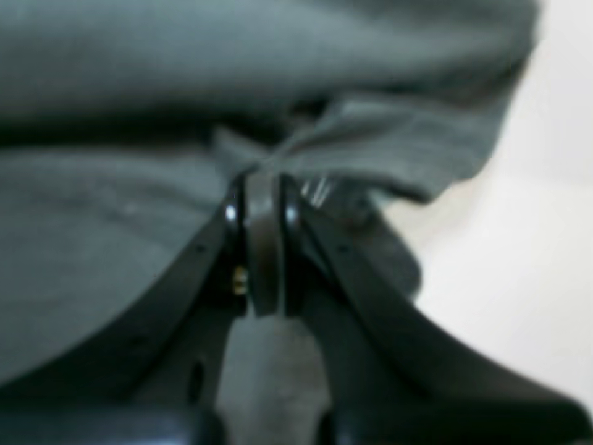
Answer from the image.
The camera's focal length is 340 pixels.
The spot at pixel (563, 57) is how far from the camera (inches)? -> 8.5 inches
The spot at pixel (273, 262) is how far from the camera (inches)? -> 3.8 inches
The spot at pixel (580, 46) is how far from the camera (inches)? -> 8.6 inches
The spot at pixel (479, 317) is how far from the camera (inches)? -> 7.8 inches
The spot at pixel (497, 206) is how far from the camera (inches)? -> 7.9 inches
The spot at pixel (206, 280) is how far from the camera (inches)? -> 2.8 inches
